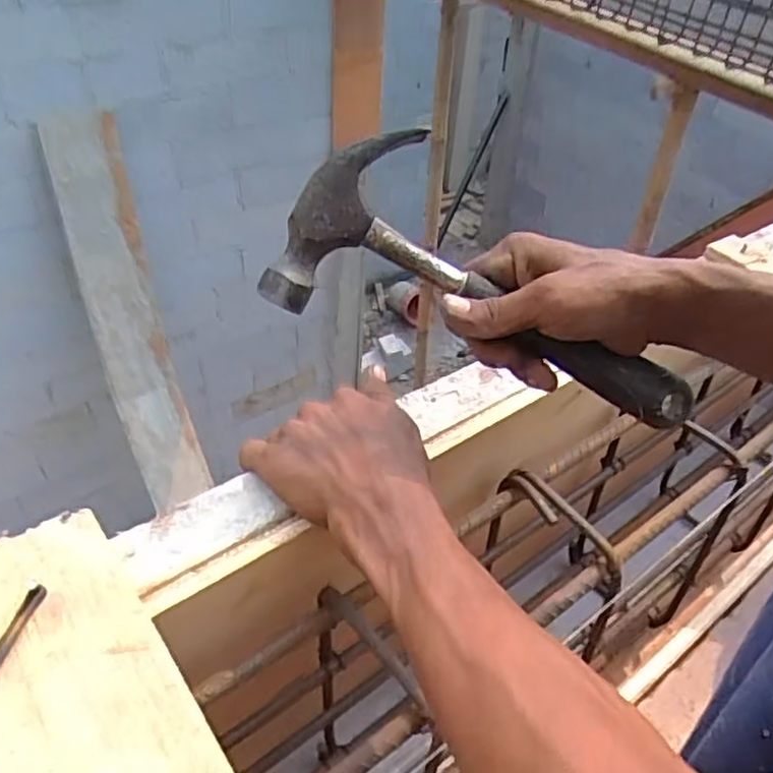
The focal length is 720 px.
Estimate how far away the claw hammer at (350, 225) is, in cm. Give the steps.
Opposite edges: (262, 274), (692, 408)
Real size across the view ~ 24.9 cm
Size in pixels = sqrt((692 - 262)**2 + (408 - 274)**2) = 450 px
Distance = focal length * real size / size in pixels = 720 * 24.9 / 450 = 39.8 cm
